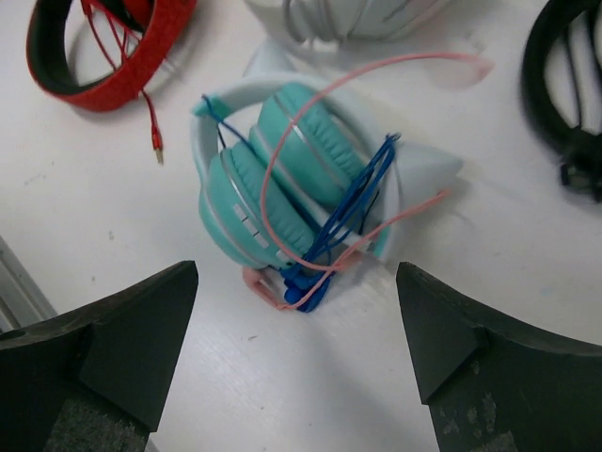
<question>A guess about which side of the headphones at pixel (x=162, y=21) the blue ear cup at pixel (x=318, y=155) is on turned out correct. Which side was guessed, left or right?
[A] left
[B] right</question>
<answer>B</answer>
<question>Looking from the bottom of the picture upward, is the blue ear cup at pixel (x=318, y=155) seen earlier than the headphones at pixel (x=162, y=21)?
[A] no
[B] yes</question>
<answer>B</answer>
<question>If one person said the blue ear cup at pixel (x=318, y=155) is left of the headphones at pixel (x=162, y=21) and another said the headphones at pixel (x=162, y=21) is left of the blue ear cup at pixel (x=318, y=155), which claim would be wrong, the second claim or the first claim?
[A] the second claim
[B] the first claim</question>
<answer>B</answer>
